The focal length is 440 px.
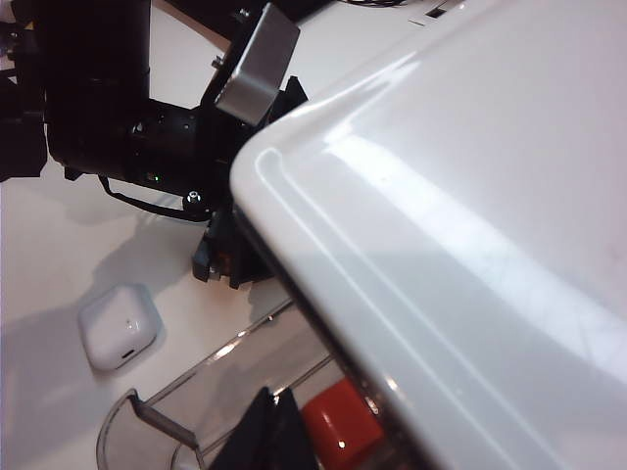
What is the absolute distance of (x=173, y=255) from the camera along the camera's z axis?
0.344 meters

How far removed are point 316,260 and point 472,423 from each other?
0.134ft

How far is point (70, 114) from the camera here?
0.853ft

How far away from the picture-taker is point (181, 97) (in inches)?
19.93

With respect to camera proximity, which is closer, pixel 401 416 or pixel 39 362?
pixel 401 416

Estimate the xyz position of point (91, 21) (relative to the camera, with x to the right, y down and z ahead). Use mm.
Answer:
(-118, -111, 232)

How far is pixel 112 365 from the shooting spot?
0.280 meters

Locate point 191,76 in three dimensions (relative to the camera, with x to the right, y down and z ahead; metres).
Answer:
(-0.152, -0.187, 0.533)

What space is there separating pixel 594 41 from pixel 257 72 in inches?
5.67

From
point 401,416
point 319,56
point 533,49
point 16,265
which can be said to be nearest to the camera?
point 401,416

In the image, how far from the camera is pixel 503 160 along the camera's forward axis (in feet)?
0.314

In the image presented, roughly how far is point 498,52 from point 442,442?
3.91 inches

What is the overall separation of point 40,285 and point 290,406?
351 millimetres

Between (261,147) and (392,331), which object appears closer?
(392,331)

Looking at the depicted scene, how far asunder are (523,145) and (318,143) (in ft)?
0.156

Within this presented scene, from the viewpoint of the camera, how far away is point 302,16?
540 mm

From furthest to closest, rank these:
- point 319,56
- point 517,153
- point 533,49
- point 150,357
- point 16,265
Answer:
1. point 319,56
2. point 16,265
3. point 150,357
4. point 533,49
5. point 517,153

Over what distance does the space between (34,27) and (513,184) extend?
0.260 metres

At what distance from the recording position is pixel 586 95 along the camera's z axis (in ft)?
0.332

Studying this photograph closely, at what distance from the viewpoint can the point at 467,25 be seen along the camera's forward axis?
130 mm

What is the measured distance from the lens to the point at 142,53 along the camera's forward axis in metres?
0.263

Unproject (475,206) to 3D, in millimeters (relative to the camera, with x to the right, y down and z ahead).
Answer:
(32, -6, 90)

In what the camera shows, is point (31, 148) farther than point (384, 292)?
Yes
